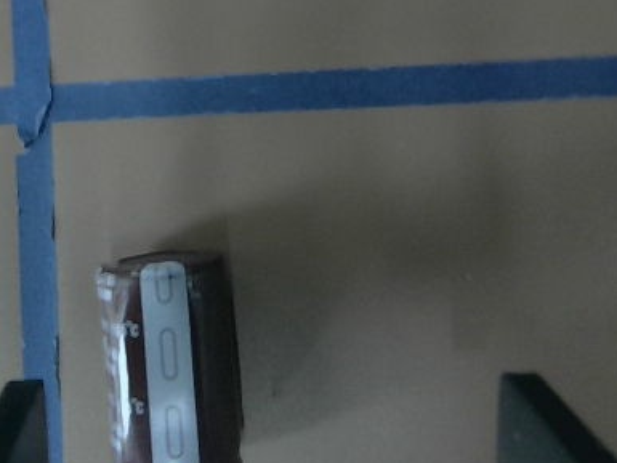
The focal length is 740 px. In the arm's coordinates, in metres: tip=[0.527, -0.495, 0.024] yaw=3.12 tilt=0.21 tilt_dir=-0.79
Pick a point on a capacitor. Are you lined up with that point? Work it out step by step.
Capacitor: pixel (165, 301)
Where the gripper would land: (272, 365)
Error right in the picture ≈ -0.019 m
Error up in the picture ≈ 0.021 m
Picture right, in the arm's axes = (cos(yaw), sin(yaw)) = (cos(3.12), sin(3.12)) = (-1.000, 0.022)
Picture up, in the arm's axes = (-sin(yaw), cos(yaw)) = (-0.022, -1.000)
Move = error right × picture right + error up × picture up = -0.019 × (-1.000, 0.022) + 0.021 × (-0.022, -1.000) = (0.019, -0.021) m
Goal = tip + move = (0.527, -0.495) + (0.019, -0.021) = (0.546, -0.516) m
Length of the move = √(0.019² + (-0.021)²) = 0.028 m
Lined up (within 0.02 m)? 0.028 ≥ 0.02, so no
